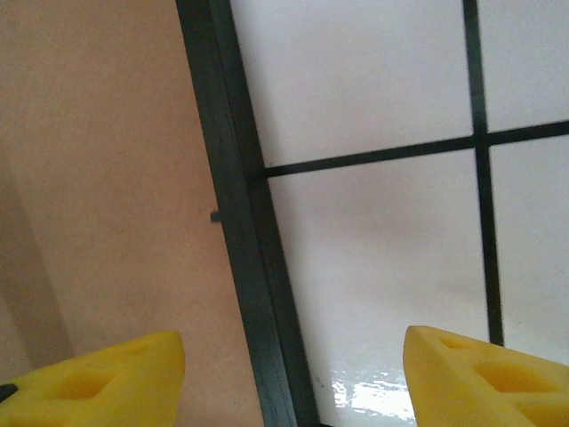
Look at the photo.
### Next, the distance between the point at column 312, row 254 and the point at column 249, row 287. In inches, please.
approx. 1 in

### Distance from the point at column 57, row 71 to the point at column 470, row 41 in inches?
approx. 8 in

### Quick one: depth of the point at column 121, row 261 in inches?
approx. 7 in

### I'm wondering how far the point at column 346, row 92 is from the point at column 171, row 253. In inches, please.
approx. 4 in

